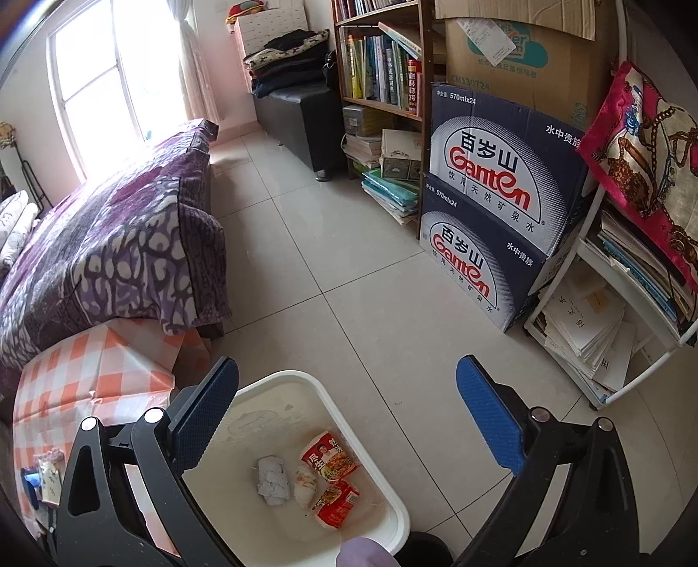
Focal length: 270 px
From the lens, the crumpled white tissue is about 35.1 cm away.
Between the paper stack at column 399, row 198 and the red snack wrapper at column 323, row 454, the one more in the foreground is the red snack wrapper.
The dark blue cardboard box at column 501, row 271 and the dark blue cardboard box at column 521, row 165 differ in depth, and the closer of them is the dark blue cardboard box at column 521, row 165.
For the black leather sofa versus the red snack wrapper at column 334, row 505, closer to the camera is the red snack wrapper.
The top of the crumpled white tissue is 5.3 cm above the floor.
